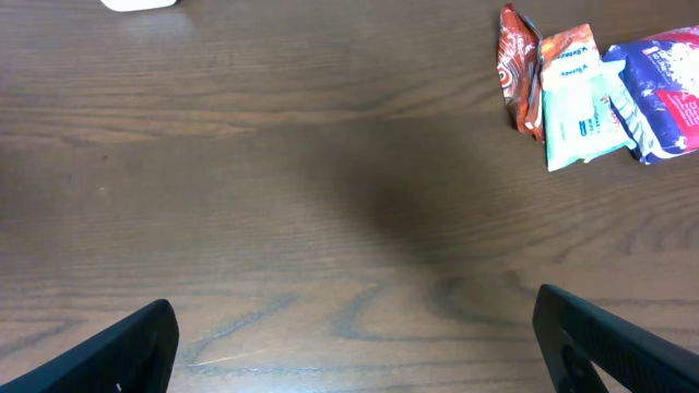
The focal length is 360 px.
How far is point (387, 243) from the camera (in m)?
0.35
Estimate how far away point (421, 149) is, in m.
0.39
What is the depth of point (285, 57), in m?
0.42
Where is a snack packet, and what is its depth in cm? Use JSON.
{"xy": [656, 91], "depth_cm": 35.5}
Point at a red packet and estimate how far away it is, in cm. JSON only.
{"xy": [520, 36], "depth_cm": 40.9}
